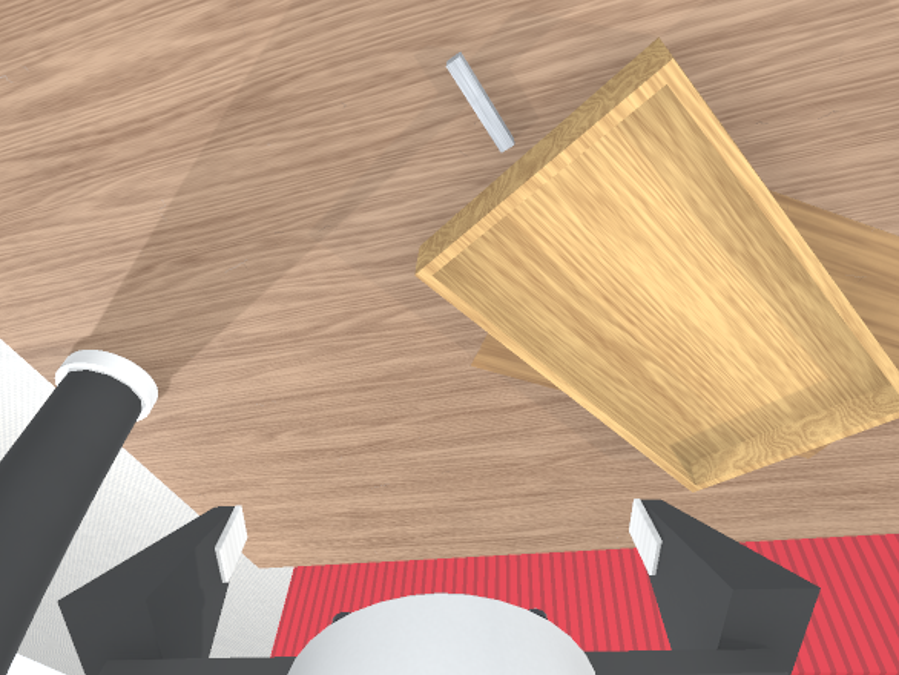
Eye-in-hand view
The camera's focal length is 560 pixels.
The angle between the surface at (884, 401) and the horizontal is 90°.
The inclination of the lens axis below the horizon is 46°.
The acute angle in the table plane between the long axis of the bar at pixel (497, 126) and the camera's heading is 38°.
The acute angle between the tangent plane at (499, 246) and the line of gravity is 90°.
